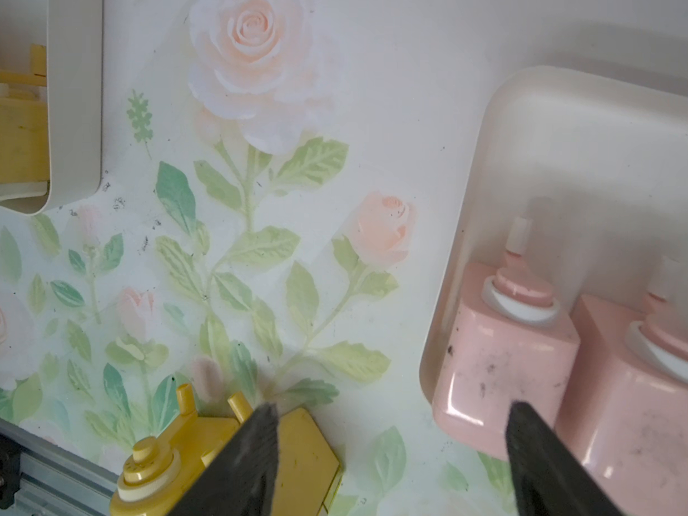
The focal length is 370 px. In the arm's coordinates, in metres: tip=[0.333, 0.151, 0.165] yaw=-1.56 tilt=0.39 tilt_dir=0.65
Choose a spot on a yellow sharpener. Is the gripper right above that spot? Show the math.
Yellow sharpener: pixel (170, 458)
Going straight down, the gripper lands at: (444, 269)
Gap right in the image ≈ -0.176 m
Gap up in the image ≈ -0.130 m
Image right, in the arm's axes = (cos(yaw), sin(yaw)) = (cos(-1.56), sin(-1.56)) = (0.011, -1.000)
Image up, in the arm's axes = (-sin(yaw), cos(yaw)) = (1.000, 0.011)
Move = gap right * image right + gap up * image up = -0.176 * (0.011, -1.000) + (-0.130) * (1.000, 0.011) = (-0.132, 0.175) m
Goal = tip + move = (0.333, 0.151) + (-0.132, 0.175) = (0.201, 0.326) m
Length of the move = sqrt((-0.132)^2 + 0.175^2) = 0.219 m
Lined up (within 0.02 m)? 0.219 >= 0.02, so no
